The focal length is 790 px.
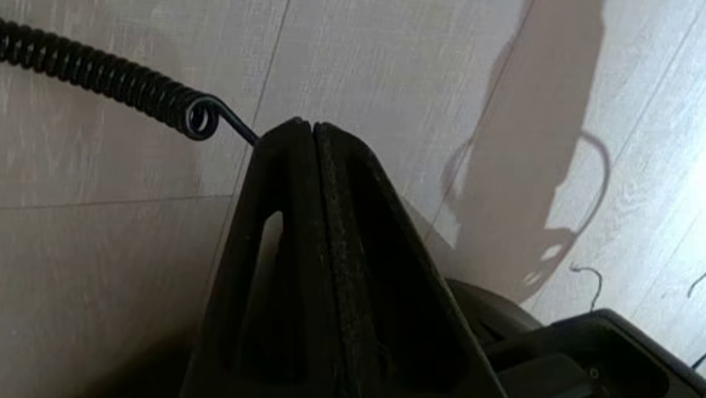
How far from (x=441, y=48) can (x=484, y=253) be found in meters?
0.235

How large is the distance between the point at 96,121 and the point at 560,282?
0.535m

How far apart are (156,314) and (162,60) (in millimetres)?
196

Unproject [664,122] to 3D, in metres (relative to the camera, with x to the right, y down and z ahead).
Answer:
(0.271, -0.069, 0.740)

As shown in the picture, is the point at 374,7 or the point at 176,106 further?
the point at 374,7

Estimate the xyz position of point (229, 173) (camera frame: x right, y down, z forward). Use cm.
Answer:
(-8.1, -1.7, 49.8)

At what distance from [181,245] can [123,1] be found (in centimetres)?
17.8

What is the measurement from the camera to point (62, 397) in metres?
0.535

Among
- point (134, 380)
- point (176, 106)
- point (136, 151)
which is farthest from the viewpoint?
point (134, 380)

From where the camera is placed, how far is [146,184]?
18.46 inches

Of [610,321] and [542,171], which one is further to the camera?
[542,171]

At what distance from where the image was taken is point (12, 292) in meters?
0.461

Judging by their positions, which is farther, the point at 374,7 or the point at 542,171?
the point at 542,171

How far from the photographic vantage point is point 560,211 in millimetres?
737

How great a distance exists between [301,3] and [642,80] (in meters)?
0.351

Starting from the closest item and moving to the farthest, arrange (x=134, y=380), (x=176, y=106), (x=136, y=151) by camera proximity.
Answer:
1. (x=176, y=106)
2. (x=136, y=151)
3. (x=134, y=380)

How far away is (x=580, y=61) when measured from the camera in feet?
2.051

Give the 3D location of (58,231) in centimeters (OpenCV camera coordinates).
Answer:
(-17.8, 2.0, 45.4)

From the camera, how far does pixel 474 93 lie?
58.1cm

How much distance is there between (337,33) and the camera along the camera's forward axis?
48.3 centimetres

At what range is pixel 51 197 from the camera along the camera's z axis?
43.8 cm

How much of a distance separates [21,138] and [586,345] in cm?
34.4

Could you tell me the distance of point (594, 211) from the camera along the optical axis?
76.7 cm
